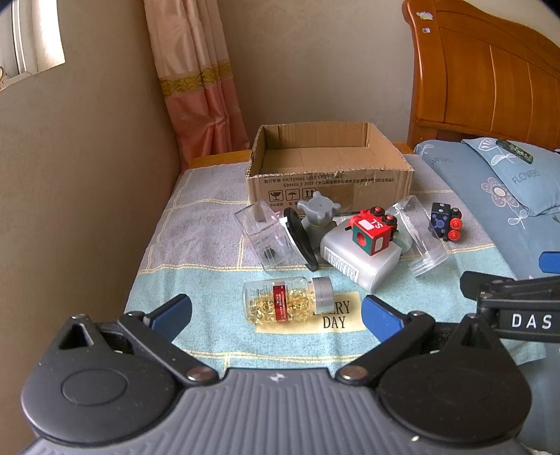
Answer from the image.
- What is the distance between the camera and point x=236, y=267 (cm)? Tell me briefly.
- 35 centimetres or so.
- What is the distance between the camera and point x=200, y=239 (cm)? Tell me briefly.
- 39 centimetres or so.
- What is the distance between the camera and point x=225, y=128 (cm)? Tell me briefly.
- 81 centimetres or so.
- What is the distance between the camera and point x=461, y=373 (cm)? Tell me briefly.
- 5 centimetres or so.
